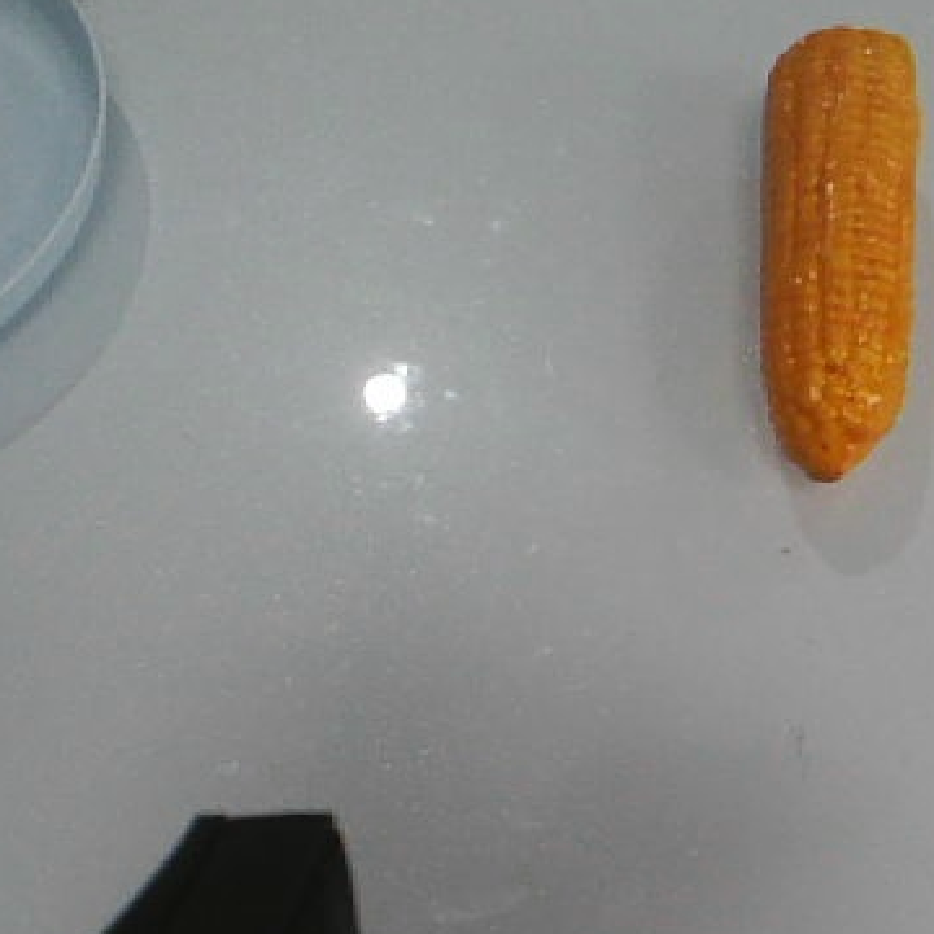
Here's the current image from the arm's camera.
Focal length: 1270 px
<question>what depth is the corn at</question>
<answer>about 34.5 cm</answer>
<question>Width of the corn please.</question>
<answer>about 3.9 cm</answer>
